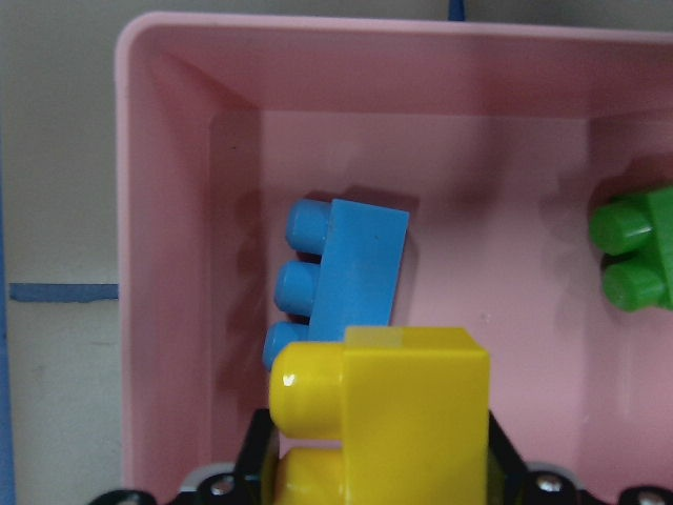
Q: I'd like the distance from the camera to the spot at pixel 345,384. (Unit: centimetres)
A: Roughly 12.7 centimetres
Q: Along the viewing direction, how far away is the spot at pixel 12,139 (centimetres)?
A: Roughly 25.9 centimetres
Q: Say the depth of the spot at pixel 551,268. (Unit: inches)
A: Roughly 11.0 inches
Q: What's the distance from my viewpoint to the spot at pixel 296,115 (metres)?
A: Roughly 0.262 metres
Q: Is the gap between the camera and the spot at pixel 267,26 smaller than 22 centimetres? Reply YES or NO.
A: YES
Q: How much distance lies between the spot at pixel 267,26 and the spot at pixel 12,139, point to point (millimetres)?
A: Roughly 179 millimetres
